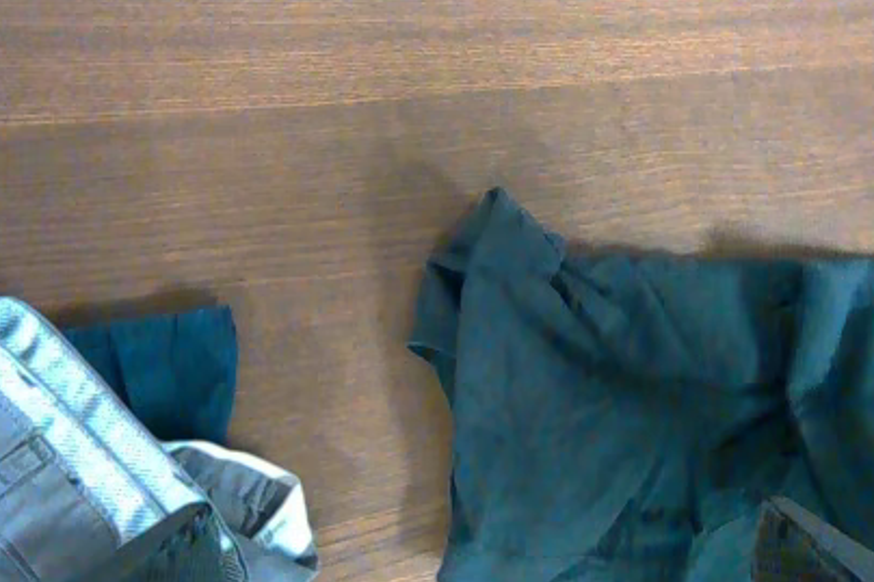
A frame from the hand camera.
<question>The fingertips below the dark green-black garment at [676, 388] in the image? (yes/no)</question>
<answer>yes</answer>
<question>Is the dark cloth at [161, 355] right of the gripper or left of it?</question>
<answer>left</answer>
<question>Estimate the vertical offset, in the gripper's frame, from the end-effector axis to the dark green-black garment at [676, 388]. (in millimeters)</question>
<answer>down: 176 mm</answer>
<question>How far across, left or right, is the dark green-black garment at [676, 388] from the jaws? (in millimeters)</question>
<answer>right: 114 mm</answer>
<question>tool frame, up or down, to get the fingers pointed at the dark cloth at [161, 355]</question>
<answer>down</answer>
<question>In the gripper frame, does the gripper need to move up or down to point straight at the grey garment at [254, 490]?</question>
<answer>down</answer>
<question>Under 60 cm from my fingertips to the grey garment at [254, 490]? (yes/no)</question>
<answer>yes</answer>
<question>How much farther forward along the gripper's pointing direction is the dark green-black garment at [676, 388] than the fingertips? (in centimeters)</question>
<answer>about 29.5 cm</answer>
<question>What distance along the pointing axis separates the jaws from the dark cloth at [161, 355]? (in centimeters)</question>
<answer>about 23.9 cm</answer>
